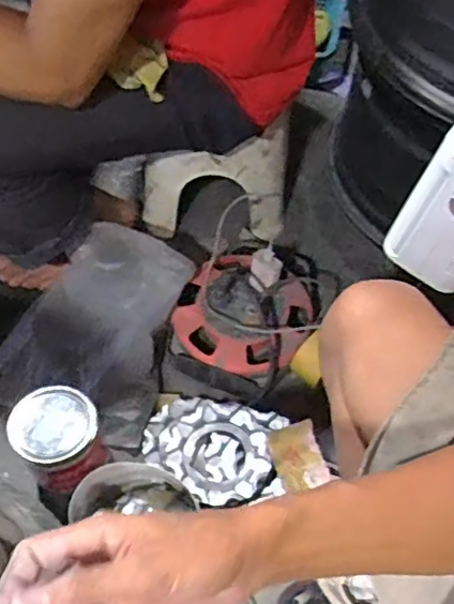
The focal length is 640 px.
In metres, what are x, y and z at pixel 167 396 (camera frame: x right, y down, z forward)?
(-0.086, 0.139, 0.928)

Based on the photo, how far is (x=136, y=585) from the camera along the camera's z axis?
1.037 ft

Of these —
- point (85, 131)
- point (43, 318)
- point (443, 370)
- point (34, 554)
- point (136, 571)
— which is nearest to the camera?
point (136, 571)

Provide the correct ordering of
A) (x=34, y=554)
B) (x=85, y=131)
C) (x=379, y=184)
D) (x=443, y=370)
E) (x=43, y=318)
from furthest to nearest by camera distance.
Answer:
(x=379, y=184) → (x=43, y=318) → (x=85, y=131) → (x=443, y=370) → (x=34, y=554)

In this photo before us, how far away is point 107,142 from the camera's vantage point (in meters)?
0.79

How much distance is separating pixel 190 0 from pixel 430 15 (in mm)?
314

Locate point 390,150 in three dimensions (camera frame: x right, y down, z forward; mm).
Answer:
(247, -225, 990)

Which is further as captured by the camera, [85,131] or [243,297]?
[243,297]

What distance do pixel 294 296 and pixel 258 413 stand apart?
0.596 ft

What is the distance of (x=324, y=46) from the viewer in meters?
1.33

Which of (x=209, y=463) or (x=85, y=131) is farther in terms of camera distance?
(x=209, y=463)

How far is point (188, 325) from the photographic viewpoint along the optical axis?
0.92 meters

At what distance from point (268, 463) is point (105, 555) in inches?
19.56

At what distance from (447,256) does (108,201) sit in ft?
1.87

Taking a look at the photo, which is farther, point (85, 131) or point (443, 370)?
point (85, 131)

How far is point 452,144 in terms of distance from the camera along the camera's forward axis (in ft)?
1.93

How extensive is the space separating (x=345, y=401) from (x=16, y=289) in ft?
2.11

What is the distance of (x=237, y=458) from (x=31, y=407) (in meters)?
0.28

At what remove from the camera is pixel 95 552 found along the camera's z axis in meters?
0.35

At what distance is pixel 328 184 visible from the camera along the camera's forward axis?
1.15 meters

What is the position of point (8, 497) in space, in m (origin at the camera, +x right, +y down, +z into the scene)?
(-0.237, 0.213, 0.686)

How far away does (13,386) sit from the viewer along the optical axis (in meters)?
0.91

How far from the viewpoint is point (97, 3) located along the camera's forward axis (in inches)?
23.87
